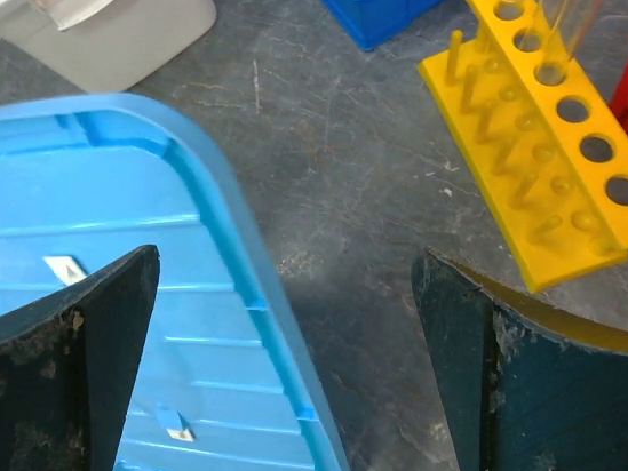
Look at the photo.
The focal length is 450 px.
(1) How far apart are the jaw tips and the lid @ <44, 189>?
Solution: approximately 13.1 centimeters
